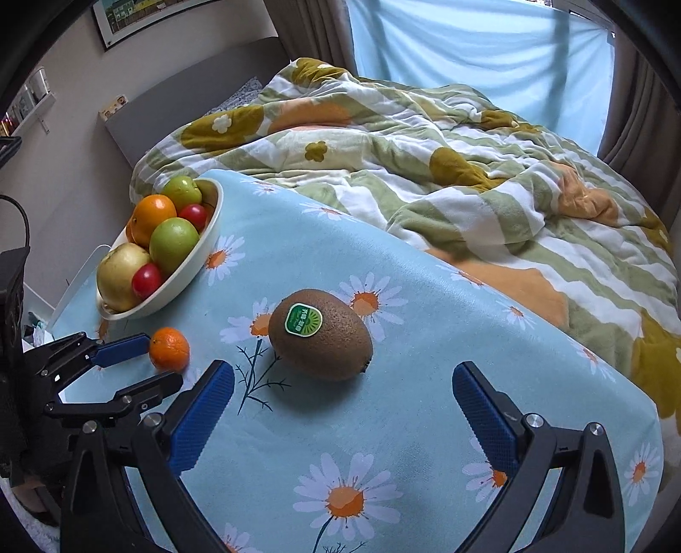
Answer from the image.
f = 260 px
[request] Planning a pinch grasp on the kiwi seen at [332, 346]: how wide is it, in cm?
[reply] 6.3 cm, roughly.
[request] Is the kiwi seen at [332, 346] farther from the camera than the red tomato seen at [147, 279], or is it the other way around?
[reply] The red tomato is farther.
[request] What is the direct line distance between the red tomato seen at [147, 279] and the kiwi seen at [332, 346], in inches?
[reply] Approximately 6.6 in.
